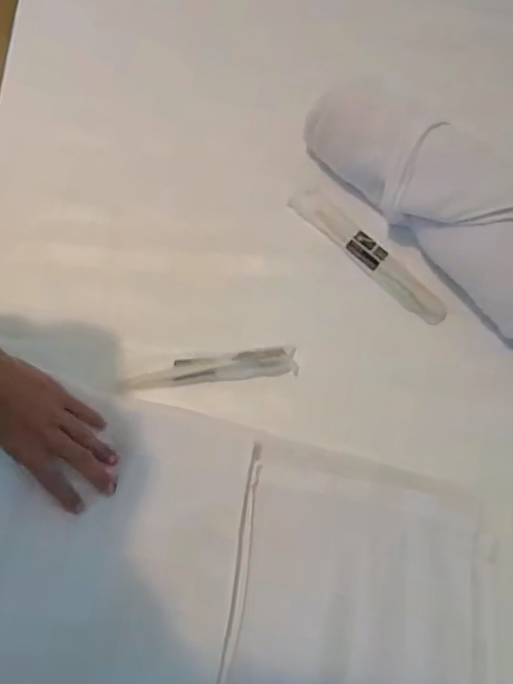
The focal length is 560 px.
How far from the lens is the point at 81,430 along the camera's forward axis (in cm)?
46.3

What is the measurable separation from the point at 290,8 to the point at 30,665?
77.4 cm

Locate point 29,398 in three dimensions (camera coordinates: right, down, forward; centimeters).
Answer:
(-18.0, 4.4, 43.7)

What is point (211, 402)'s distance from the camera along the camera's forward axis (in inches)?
20.42

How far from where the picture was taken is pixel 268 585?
48.1 centimetres

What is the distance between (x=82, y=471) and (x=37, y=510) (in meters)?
0.07

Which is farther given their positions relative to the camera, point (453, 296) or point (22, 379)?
point (453, 296)

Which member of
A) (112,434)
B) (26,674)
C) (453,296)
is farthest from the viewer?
(453,296)

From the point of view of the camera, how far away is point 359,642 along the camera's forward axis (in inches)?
18.47

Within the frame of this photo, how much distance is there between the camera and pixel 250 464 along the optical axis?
19.55 inches

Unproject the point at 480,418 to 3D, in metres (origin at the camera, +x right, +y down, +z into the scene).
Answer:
(0.208, 0.071, 0.543)

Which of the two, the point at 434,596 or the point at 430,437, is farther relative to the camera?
the point at 430,437

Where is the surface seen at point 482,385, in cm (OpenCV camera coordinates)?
(21.4, 4.0, 55.1)

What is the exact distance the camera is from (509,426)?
544 millimetres

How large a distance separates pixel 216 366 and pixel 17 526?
223mm

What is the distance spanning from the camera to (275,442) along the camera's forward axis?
1.659 feet

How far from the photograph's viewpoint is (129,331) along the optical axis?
1.819 feet

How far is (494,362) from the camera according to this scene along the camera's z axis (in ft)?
1.83

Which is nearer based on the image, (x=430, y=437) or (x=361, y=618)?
(x=361, y=618)

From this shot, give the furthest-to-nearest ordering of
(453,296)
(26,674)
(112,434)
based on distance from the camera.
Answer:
1. (453,296)
2. (112,434)
3. (26,674)

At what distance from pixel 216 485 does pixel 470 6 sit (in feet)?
2.13

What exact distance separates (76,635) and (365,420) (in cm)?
30.3

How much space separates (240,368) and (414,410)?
170 millimetres
